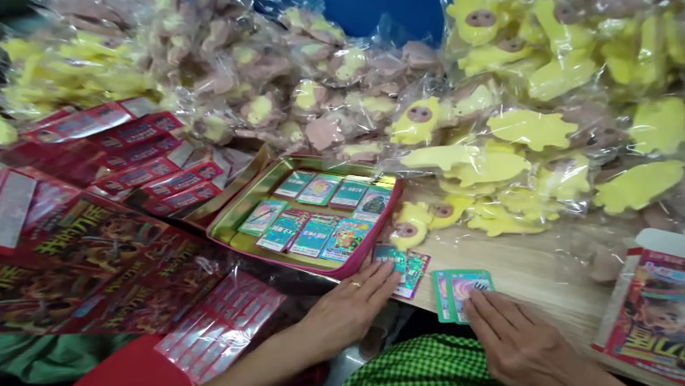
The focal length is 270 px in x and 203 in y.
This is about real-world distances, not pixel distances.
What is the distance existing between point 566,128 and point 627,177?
0.116 meters

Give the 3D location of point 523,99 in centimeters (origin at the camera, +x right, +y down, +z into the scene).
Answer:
(24.9, -16.9, 35.4)

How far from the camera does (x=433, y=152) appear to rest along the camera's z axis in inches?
14.93

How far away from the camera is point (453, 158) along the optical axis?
350 millimetres

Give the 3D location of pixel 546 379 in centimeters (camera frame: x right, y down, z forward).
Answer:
(18.2, 22.2, 19.9)

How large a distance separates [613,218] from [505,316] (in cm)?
25.2

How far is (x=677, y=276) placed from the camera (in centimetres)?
22.3

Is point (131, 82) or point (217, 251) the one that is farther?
point (131, 82)

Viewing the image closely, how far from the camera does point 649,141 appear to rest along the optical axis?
309mm

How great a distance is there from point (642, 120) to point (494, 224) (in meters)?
0.266

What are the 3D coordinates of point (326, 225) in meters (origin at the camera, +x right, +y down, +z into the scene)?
(-0.024, 0.073, 0.444)

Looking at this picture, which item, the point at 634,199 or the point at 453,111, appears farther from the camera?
the point at 453,111

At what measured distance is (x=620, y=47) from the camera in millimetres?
302

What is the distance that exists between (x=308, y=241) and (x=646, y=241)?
1.451 ft

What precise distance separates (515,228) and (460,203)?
0.295 ft

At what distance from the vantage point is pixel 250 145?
60.9 cm

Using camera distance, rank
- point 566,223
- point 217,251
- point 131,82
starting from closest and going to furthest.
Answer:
point 566,223
point 217,251
point 131,82

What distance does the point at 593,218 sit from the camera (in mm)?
329

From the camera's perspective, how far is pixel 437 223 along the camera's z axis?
0.395 m

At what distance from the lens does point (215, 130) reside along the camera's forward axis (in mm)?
577

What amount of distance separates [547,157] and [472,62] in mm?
207

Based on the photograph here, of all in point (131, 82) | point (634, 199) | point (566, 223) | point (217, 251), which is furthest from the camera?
point (131, 82)

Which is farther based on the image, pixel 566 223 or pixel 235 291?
pixel 235 291
